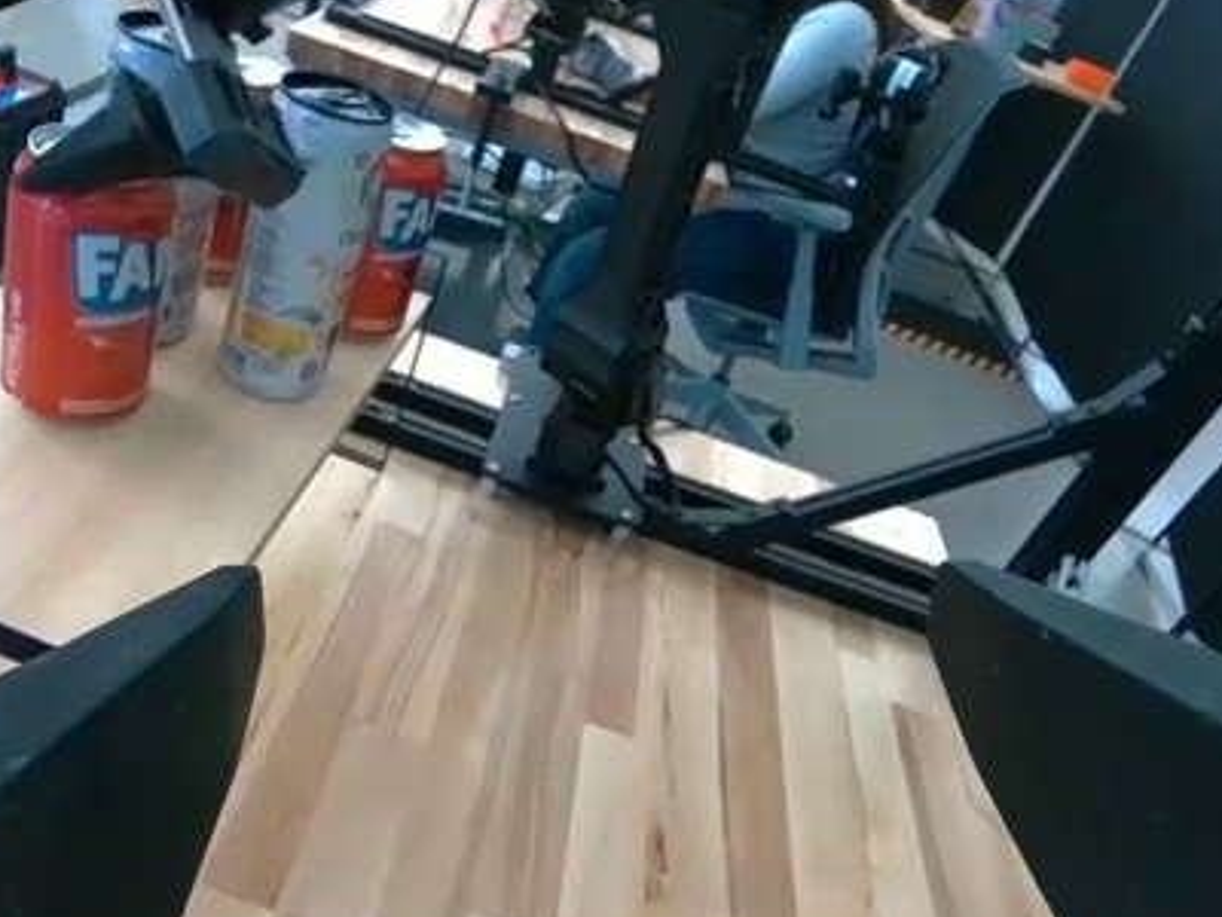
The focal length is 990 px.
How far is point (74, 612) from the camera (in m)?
0.369
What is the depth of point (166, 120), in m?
0.331
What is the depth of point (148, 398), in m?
0.482
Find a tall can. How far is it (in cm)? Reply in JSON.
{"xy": [420, 157], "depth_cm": 52.7}
